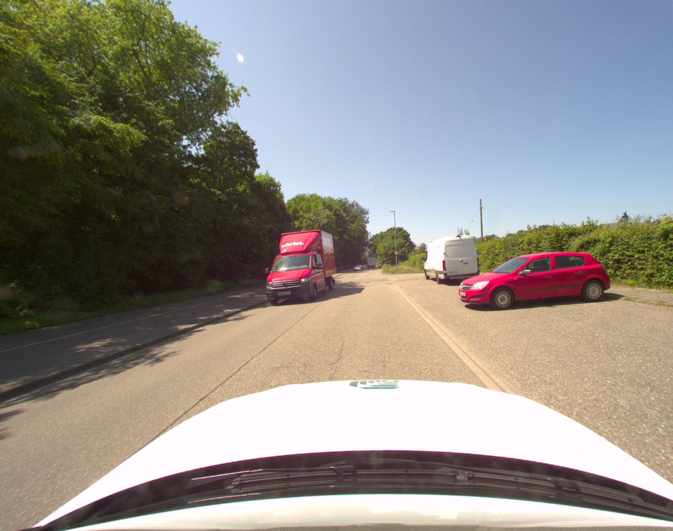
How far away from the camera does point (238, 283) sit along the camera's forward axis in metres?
23.4

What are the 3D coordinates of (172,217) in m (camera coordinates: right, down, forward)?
(-8.49, -2.50, 17.28)

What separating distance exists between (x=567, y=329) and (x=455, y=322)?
90.0 inches

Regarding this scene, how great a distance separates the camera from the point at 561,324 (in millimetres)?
5801

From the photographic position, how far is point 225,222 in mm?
26914

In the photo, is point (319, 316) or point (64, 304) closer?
point (319, 316)

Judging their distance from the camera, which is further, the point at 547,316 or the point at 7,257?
the point at 7,257

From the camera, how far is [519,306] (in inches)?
322

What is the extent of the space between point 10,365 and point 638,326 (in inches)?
443

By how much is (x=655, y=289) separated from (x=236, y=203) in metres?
27.0

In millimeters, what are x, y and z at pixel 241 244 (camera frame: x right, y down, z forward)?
(-6905, -1551, 23947)

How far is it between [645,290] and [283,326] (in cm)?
1027

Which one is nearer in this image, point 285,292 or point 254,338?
point 254,338

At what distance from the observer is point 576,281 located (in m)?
7.89

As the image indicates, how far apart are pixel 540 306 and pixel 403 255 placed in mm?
53162

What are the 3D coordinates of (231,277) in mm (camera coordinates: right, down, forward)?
(-8616, 1004, 27009)

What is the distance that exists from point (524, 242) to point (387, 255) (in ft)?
144

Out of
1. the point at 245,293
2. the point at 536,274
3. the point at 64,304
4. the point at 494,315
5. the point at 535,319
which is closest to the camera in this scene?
the point at 535,319

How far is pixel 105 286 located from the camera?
12.4 m

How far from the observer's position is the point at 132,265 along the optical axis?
15326 mm

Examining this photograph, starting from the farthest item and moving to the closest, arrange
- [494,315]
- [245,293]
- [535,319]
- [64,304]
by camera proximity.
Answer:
[245,293] > [64,304] > [494,315] > [535,319]

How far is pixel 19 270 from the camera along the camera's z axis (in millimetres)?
10690

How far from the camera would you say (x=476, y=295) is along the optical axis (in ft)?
27.1
